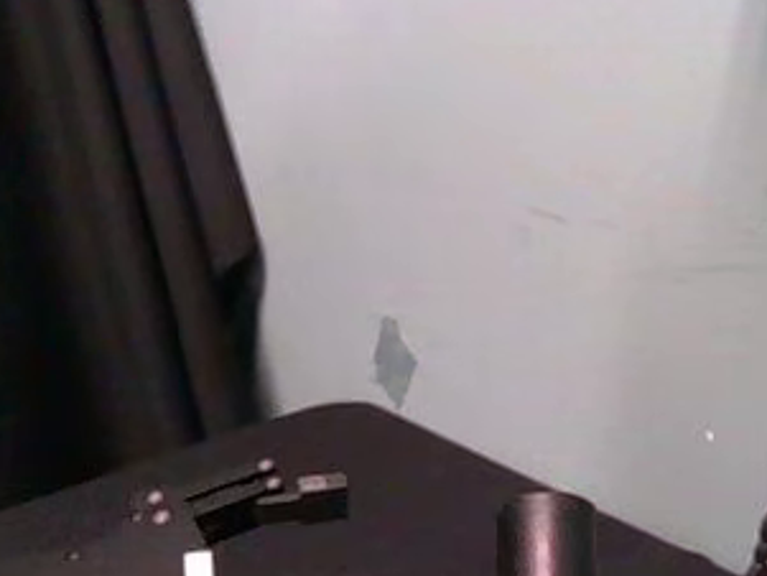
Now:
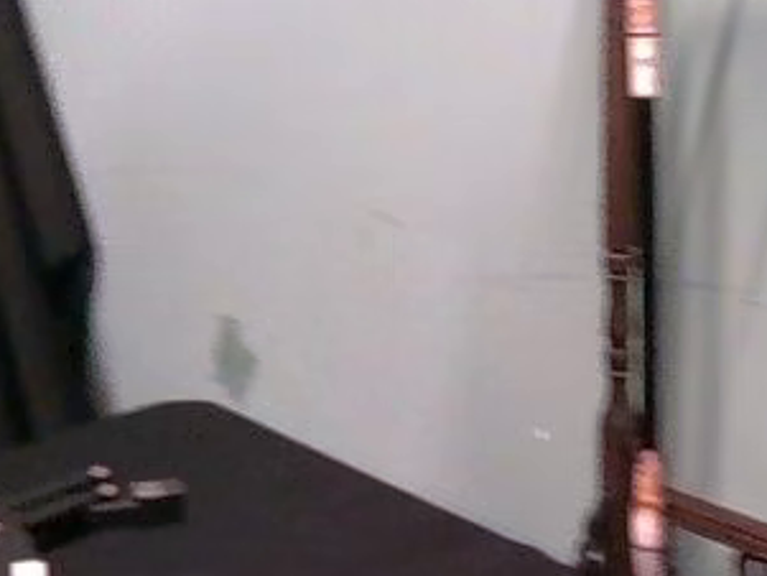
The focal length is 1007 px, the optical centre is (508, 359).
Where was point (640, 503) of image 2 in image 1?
out of view
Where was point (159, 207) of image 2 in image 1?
[321, 211]
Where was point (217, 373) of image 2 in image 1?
[377, 375]
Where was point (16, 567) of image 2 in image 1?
[186, 557]
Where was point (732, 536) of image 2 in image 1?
out of view
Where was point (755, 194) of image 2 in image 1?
out of view
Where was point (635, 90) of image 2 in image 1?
out of view
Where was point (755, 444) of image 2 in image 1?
out of view
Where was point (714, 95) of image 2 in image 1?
out of view
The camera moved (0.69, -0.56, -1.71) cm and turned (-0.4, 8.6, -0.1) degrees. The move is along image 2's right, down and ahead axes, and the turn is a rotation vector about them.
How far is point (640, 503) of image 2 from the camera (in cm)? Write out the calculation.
In image 1: out of view, so can't triangulate
Depth ≈ 39.8 cm
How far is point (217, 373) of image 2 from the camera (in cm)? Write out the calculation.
In image 1: (377, 375)
Lens distortion: small
Without the rotation = (377, 375) rotated by (0.4, -8.6, 0.1) degrees = (219, 368)
Parallax in y = 368 − 373 = -5 px, too small to triangulate
Depth ≈ 81.7 cm
